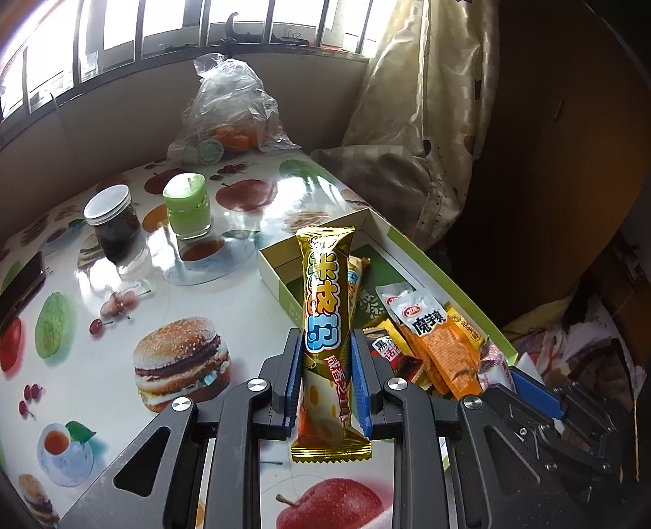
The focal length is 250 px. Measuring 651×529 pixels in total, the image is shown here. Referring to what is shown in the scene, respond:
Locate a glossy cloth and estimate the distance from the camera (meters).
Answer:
[122, 293], 0.206 meters

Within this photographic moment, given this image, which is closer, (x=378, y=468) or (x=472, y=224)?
(x=378, y=468)

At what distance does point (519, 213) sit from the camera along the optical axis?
25.24 inches

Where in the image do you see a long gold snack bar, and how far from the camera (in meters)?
(326, 293), 0.122 meters

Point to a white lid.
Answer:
(108,203)

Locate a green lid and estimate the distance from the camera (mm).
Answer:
(189, 208), 238 mm

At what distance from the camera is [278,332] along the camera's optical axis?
0.216 m

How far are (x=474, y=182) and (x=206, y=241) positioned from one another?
0.855 metres

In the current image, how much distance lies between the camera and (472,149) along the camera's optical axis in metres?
0.488

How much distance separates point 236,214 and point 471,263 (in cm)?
89.8

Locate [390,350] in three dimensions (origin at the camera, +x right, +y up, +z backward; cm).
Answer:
(4.9, -5.6, -17.2)

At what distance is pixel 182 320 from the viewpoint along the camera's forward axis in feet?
0.672

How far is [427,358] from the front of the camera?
0.644 ft

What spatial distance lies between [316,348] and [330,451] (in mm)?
47

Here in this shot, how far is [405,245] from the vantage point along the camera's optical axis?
0.271 metres

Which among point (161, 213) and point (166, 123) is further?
point (166, 123)

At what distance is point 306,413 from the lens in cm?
9.5

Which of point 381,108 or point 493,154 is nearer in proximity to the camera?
point 381,108

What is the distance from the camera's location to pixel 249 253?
26.9cm

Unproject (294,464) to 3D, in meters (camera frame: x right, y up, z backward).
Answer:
(-0.022, -0.143, -0.147)

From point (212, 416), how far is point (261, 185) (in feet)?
1.131

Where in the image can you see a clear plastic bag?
(232, 110)

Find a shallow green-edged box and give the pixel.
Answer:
(411,240)
